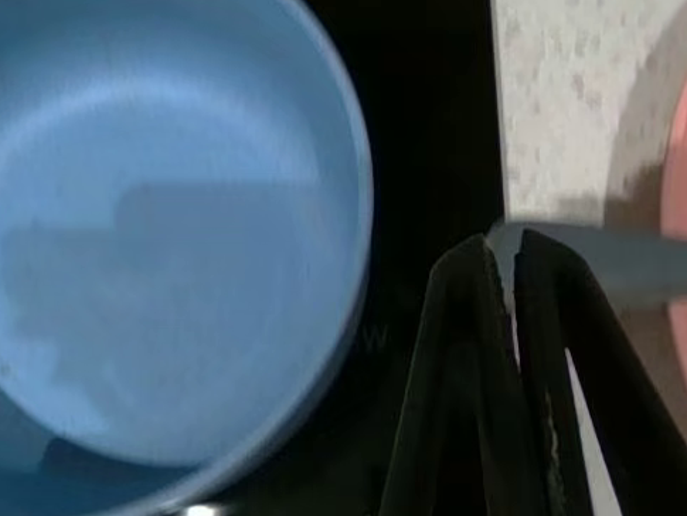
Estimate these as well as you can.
Operator: From where this photo was taken, how far away is the blue bowl at (x=37, y=214) (centimetres)?
Robot: 22.6 cm
Operator: I want to know how far the spot at (x=625, y=29) is from the camera. Give it in centimetres.
Robot: 23.3 cm
Operator: The blue bowl at (x=37, y=214) from the spot at (x=625, y=29), distance (centimetres)?
Robot: 15.0 cm
Operator: Next, the distance between the spot at (x=57, y=133) and the spot at (x=200, y=61). Give it in centimetres.
Robot: 3.9 cm
Operator: From where this photo was taken, how far away is the spot at (x=40, y=366) (centimetres)?
Robot: 21.8 cm
